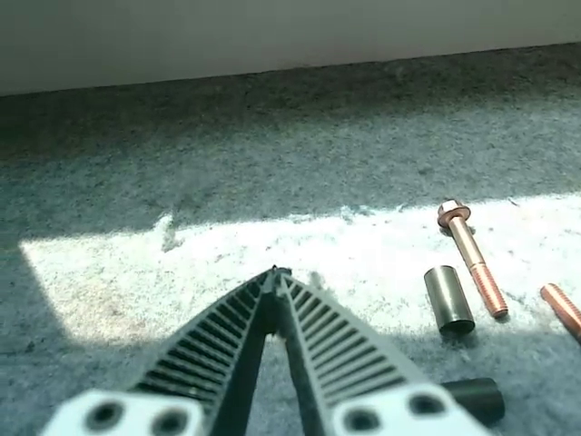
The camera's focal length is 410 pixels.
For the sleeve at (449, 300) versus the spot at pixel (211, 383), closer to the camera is the spot at pixel (211, 383).
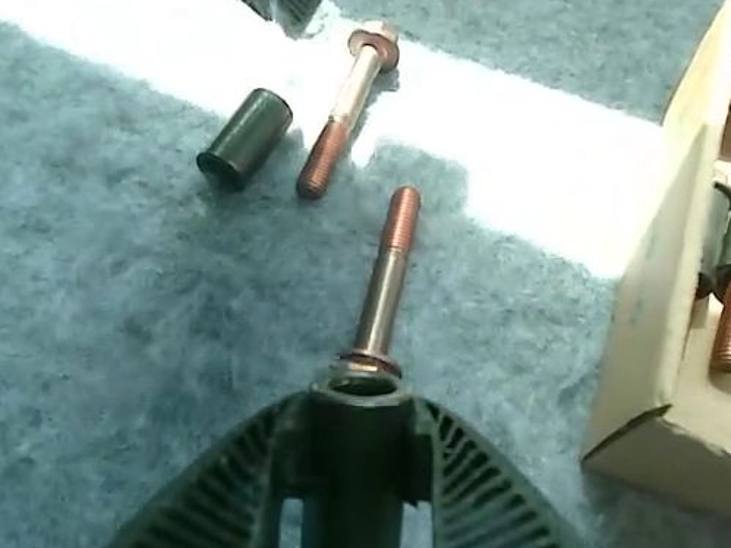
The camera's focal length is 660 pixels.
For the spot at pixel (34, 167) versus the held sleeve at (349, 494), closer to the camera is the held sleeve at (349, 494).
